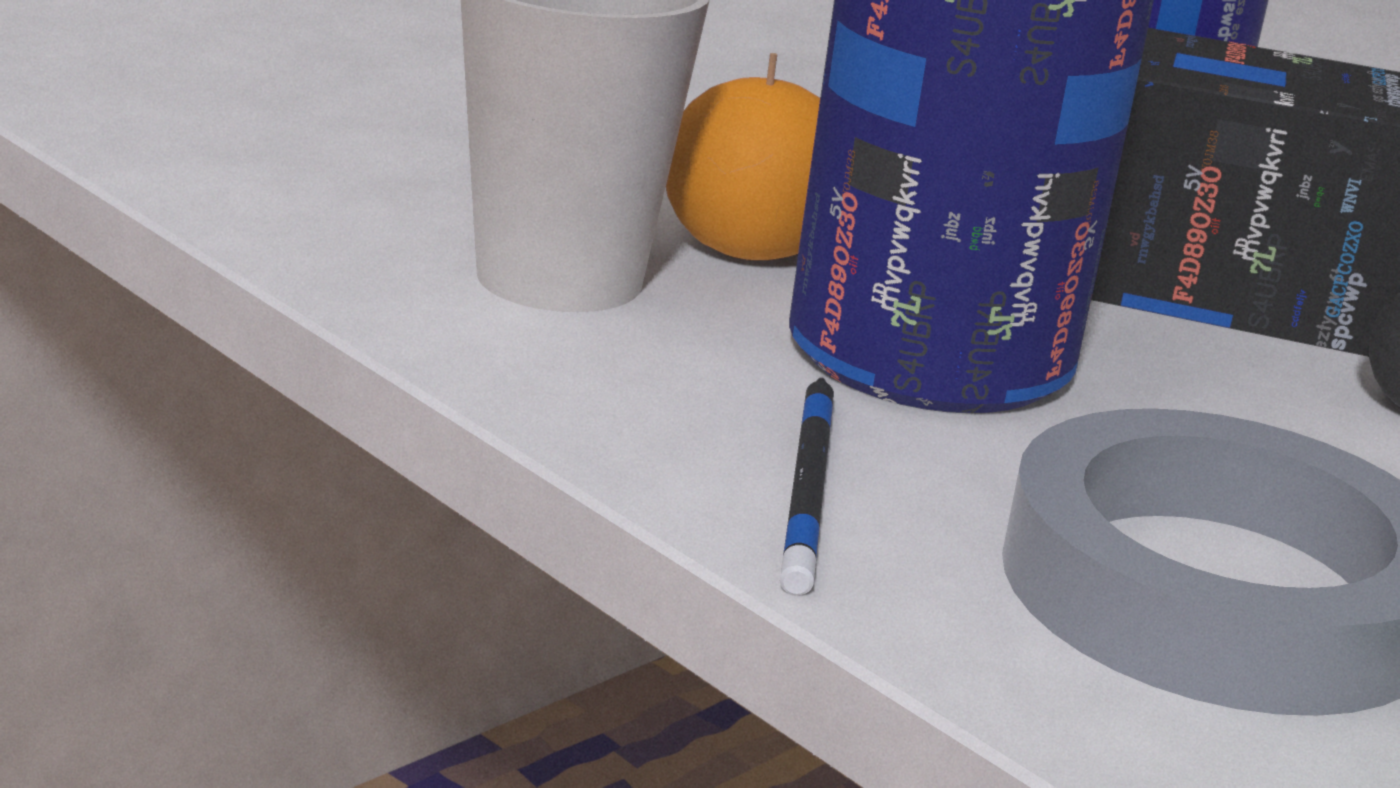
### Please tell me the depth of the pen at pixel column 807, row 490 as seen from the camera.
513 mm.

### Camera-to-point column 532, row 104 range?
584 mm.

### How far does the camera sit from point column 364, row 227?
663 mm.

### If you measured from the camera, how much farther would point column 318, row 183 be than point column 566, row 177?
101 mm.

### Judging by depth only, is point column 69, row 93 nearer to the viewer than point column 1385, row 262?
No.

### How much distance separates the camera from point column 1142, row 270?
666 mm.

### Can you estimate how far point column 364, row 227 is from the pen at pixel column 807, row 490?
218 mm.

